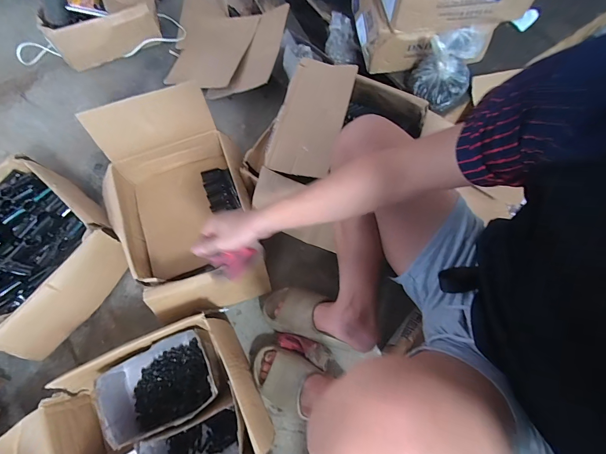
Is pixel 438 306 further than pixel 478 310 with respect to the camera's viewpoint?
Yes

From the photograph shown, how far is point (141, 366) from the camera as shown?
27.42 inches

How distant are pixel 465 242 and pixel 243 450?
53.3 cm

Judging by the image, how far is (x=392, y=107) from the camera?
710mm

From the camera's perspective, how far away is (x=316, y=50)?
2.947 feet

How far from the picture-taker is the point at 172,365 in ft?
2.280

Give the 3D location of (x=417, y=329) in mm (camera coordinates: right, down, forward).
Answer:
(236, 211, 637)

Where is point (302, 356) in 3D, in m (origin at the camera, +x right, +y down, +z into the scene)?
(0.000, 0.290, 0.695)

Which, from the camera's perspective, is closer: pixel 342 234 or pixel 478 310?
pixel 478 310

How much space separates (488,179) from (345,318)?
388 mm

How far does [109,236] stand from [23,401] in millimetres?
427

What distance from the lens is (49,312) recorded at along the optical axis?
26.64 inches

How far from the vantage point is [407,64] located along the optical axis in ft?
2.616

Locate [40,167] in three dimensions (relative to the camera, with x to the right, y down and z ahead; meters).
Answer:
(-0.666, -0.150, 0.786)

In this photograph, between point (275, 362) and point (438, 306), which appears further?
point (275, 362)

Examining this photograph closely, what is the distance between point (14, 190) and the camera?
29.91 inches

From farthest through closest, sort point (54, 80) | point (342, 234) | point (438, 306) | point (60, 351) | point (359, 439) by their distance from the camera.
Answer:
point (54, 80) → point (60, 351) → point (342, 234) → point (438, 306) → point (359, 439)

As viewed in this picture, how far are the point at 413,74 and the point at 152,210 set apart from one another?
0.745 meters

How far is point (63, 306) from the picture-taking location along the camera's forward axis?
694 mm

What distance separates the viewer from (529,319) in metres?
0.421

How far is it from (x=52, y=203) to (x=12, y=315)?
27.2cm

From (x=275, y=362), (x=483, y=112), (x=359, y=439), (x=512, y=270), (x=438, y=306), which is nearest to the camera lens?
(x=359, y=439)

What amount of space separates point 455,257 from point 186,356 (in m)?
0.605
